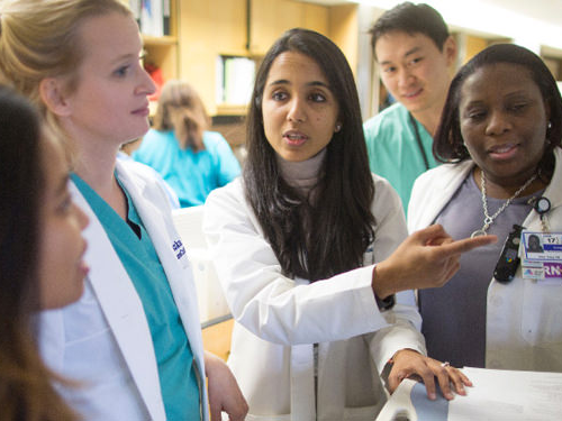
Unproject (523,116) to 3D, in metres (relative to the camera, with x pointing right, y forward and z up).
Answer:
(0.57, 1.14, 0.22)

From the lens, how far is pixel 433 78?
1998mm

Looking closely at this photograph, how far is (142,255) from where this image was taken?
1.03 m

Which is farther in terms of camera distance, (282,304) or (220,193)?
(220,193)

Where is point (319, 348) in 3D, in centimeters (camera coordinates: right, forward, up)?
(10, 122, -35)

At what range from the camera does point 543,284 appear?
3.66 ft

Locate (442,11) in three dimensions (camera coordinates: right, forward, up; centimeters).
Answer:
(138, 418, 171)

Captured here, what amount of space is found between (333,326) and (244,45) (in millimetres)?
3233

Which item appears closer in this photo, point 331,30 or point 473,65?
point 473,65

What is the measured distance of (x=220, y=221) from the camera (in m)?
1.25

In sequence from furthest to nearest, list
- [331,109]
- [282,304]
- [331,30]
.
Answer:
1. [331,30]
2. [331,109]
3. [282,304]

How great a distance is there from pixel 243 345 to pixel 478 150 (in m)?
0.77

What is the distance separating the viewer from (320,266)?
1.24m

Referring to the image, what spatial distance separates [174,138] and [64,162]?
8.38 feet

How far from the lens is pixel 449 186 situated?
133 cm

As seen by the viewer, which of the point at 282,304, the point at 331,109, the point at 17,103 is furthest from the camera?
the point at 331,109

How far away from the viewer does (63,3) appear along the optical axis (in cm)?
94

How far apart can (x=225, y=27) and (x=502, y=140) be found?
296 cm

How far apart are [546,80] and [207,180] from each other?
236cm

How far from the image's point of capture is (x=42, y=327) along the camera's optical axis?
67cm

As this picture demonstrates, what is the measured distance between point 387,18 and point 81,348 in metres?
1.71

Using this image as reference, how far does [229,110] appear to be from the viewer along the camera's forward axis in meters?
3.87

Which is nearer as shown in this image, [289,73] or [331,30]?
[289,73]
